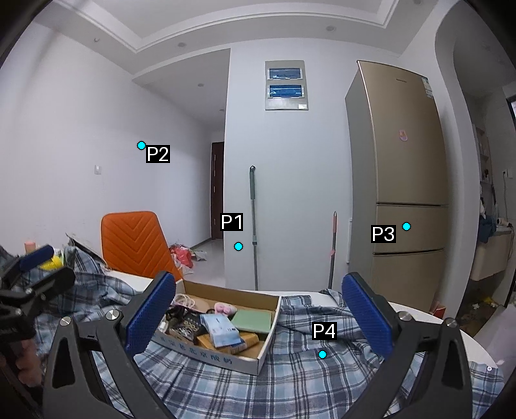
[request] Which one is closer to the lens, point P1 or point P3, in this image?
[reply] Point P3
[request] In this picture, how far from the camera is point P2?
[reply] About 2053 mm
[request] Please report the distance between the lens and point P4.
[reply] About 249 mm
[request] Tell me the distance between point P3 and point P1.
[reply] About 1155 mm
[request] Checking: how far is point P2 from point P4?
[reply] About 2612 mm
